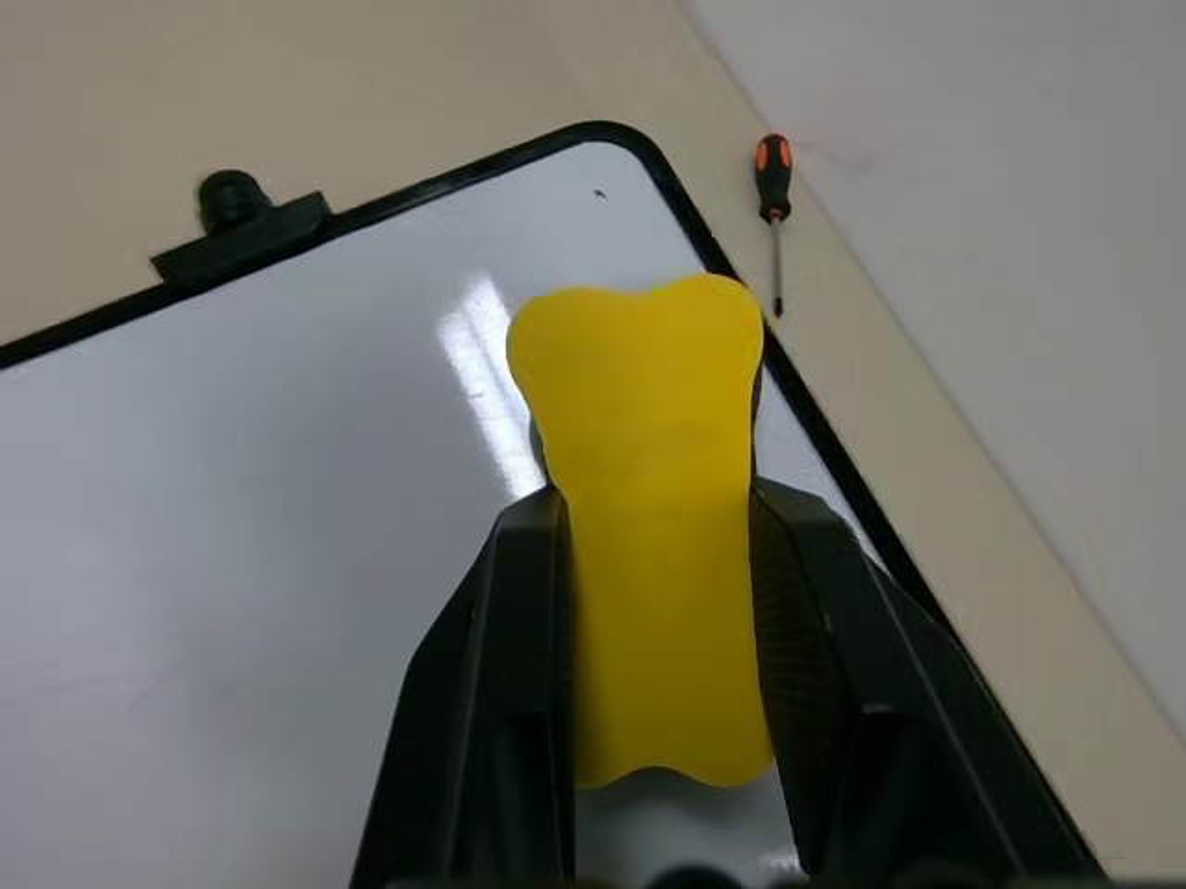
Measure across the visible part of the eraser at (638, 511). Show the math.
Actual span: about 6.1 cm
Endpoints: (633, 291), (645, 767)
Span in pixels = sqrt((645 - 633)^2 + (767 - 291)^2) = 476 px
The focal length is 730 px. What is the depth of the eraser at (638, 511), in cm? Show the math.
Distance = focal length * actual span / span in pixels = 730 * 6.1 / 476 = 9.4 cm
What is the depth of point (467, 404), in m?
0.123
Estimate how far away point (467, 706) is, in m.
0.062
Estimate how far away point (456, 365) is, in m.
0.125
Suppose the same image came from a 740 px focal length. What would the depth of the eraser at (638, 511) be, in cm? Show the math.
Distance = focal length * actual span / span in pixels = 740 * 6.1 / 476 = 9.5 cm
